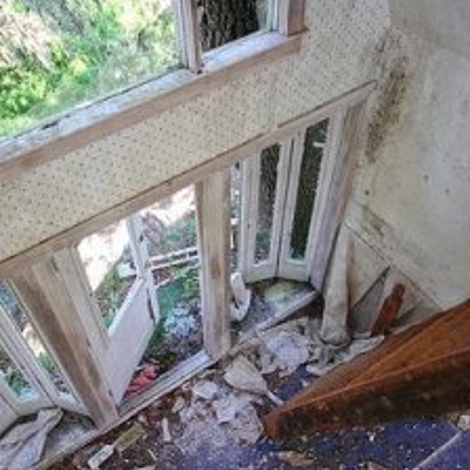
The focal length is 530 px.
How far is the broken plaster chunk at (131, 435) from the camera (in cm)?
478.9
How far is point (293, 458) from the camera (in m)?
4.504
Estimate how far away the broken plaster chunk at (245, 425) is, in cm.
475.8
